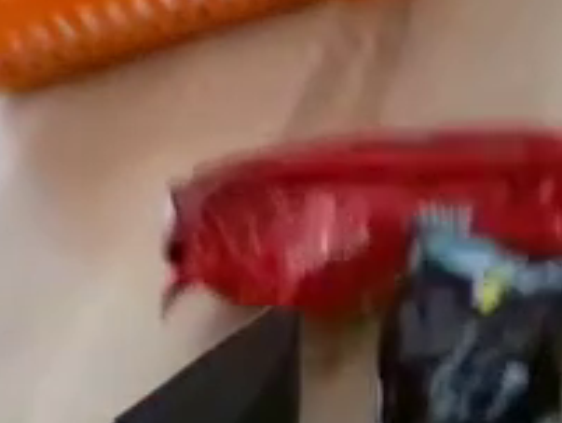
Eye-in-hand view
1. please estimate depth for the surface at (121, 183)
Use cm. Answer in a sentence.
The depth is 21.3 cm.
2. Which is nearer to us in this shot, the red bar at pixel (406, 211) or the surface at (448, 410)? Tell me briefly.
Closer: the surface at (448, 410)
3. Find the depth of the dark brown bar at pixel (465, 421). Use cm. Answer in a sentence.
Its depth is about 12.0 cm.
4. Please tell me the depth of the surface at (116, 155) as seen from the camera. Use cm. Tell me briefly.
Roughly 22.0 cm from the viewpoint.
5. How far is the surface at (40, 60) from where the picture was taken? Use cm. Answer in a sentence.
The depth is 24.2 cm.
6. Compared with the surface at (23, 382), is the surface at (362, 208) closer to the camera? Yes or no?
yes
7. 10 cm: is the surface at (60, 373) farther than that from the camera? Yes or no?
yes
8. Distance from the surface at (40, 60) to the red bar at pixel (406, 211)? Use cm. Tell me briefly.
Best guess: 13.4 cm.
